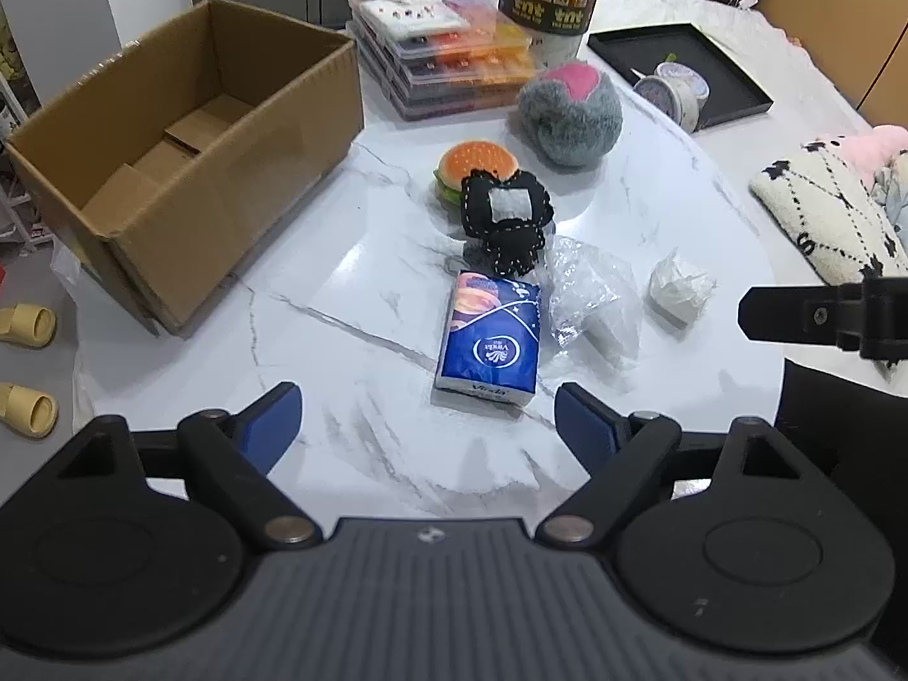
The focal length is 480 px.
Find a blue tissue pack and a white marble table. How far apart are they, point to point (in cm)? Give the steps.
Blue tissue pack: pixel (490, 338), depth ≈ 25.5 cm
White marble table: pixel (371, 297), depth ≈ 29.1 cm
Offset in the image plane ≈ 7.1 cm
Depth offset = 29.1 − 25.5 = 3.6 cm
Straight-line distance = √(offset in the image plane² + depth offset²) = √(7.1² + 3.6²) = 8.0 cm
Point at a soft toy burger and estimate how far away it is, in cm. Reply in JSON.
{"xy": [470, 168], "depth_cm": 31.9}
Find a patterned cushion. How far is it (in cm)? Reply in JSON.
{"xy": [833, 213], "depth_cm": 70.7}
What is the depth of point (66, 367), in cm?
89.0
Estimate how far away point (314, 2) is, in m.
1.670
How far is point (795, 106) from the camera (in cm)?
105.7
